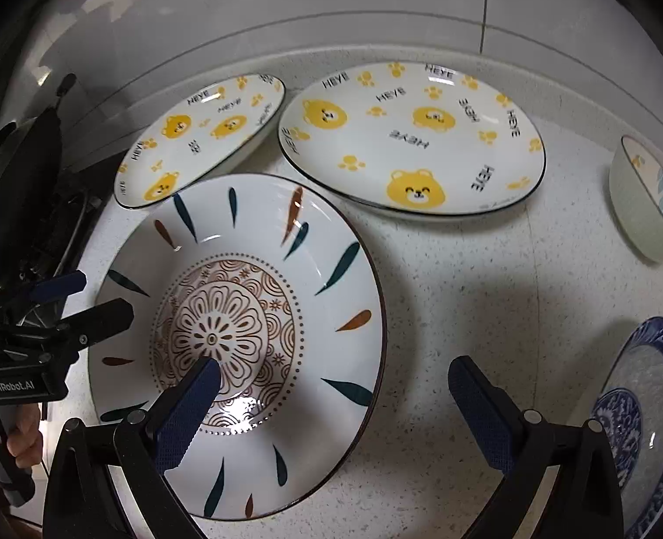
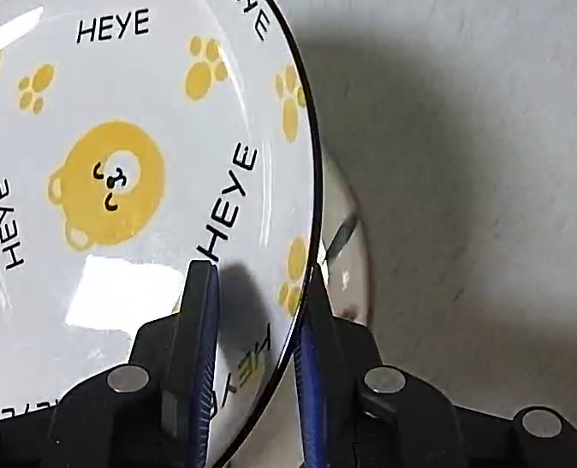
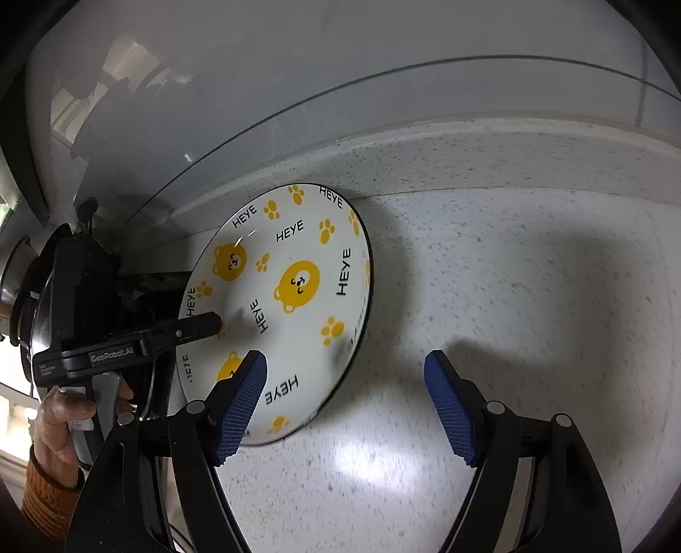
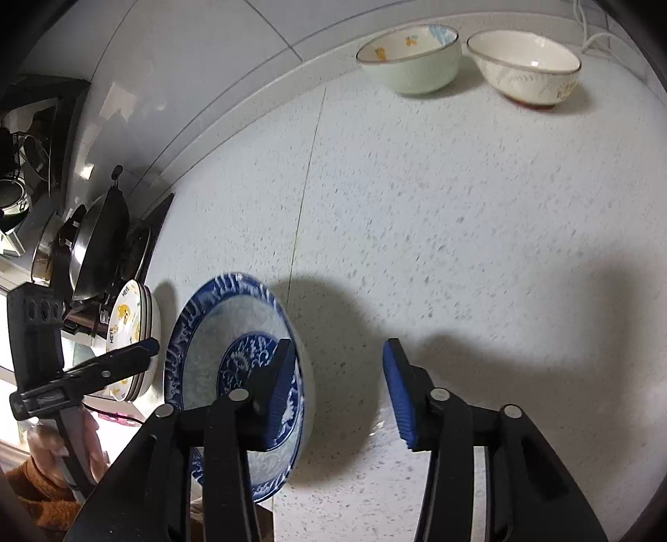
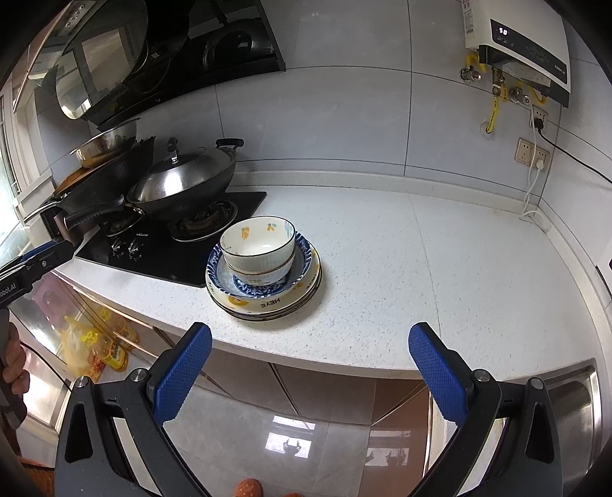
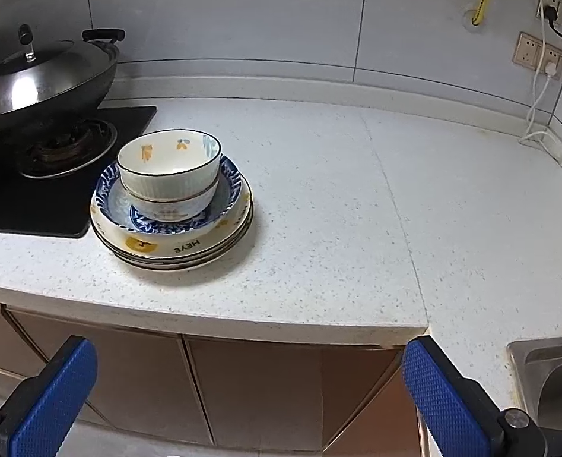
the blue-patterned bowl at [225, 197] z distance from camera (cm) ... 40
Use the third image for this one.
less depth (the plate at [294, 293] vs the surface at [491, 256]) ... surface at [491, 256]
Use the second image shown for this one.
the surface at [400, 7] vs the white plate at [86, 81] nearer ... white plate at [86, 81]
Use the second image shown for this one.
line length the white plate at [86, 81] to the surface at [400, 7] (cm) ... 15
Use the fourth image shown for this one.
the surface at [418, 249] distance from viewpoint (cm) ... 17
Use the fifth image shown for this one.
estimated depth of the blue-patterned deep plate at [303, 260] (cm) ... 36
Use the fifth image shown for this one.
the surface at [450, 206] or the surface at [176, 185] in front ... surface at [176, 185]
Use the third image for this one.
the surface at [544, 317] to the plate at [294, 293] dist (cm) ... 16
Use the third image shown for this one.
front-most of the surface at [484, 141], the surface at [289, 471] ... surface at [484, 141]
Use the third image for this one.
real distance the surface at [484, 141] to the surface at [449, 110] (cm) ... 3
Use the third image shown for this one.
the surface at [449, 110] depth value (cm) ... 12
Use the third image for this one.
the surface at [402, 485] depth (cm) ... 11
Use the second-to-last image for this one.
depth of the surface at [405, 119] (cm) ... 52
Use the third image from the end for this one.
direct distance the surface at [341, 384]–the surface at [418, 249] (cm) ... 10
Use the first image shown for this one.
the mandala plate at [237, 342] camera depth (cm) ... 14
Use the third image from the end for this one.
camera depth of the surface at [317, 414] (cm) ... 16
